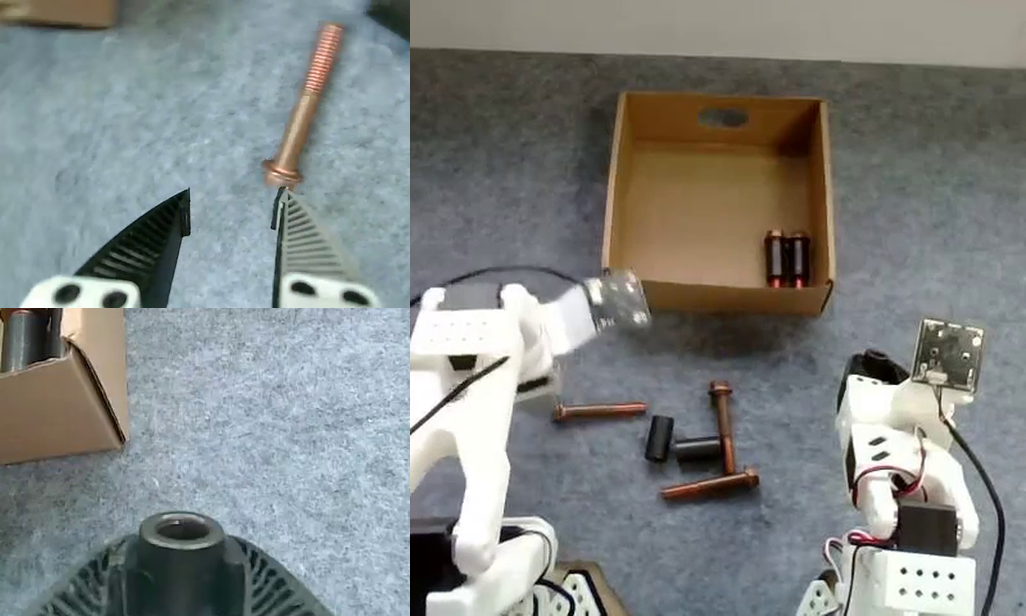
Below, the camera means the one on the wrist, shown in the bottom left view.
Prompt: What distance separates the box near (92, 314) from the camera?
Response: It's 17.3 cm away.

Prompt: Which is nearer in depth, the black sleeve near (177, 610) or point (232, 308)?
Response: Should be the black sleeve near (177, 610).

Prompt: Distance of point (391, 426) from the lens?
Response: Maybe 20.3 cm.

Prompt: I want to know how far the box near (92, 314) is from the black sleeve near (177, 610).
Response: Just about 10.3 cm.

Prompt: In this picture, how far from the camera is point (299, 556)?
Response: 18.5 cm or so.

